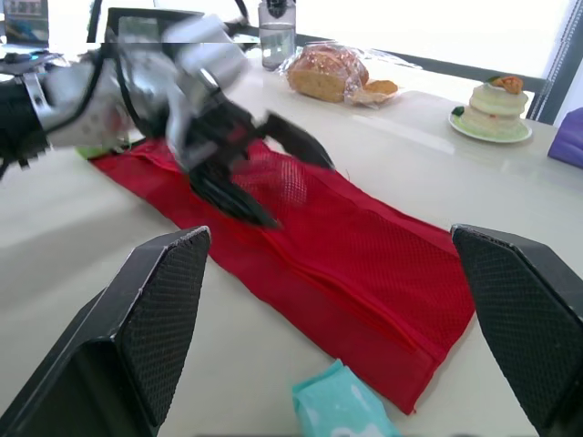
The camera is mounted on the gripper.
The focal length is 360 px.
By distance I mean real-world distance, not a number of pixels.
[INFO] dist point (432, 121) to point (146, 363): 59.5 cm
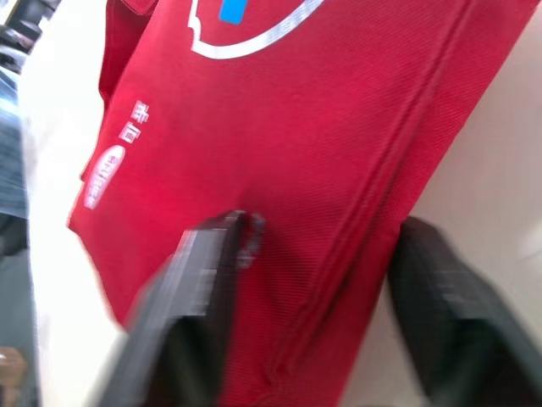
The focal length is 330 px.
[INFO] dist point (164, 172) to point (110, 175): 3.5 cm
